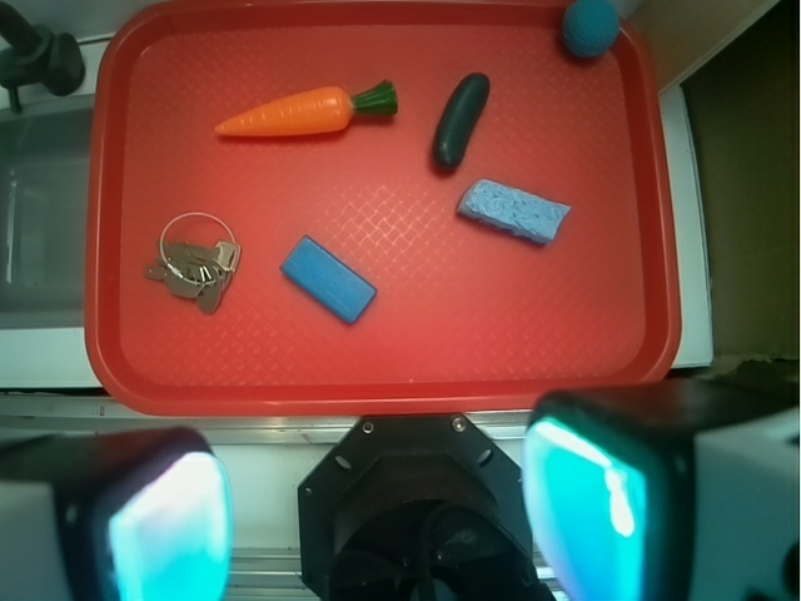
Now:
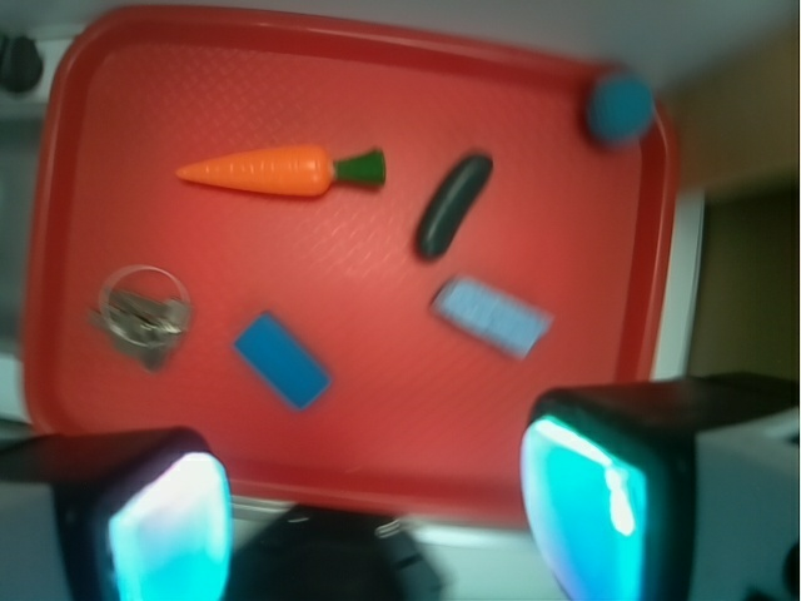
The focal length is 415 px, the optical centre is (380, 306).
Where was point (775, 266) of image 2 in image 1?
[756, 119]
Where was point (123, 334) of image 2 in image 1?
[177, 280]
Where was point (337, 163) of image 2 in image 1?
[354, 98]
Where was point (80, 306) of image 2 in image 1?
[136, 261]
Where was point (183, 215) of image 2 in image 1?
[223, 168]
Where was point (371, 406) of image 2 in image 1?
[416, 315]
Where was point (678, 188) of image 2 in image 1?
[657, 85]
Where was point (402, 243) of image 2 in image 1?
[420, 163]
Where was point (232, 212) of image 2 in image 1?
[266, 158]
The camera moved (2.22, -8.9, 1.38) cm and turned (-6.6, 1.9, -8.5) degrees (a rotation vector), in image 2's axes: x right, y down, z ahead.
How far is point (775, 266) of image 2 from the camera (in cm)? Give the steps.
Same point in image 1: (756, 119)
Lens distortion: too large to triangulate
Depth: about 22.2 cm
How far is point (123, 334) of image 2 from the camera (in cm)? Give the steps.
Same point in image 1: (177, 280)
Lens distortion: too large to triangulate
Depth: about 25.5 cm
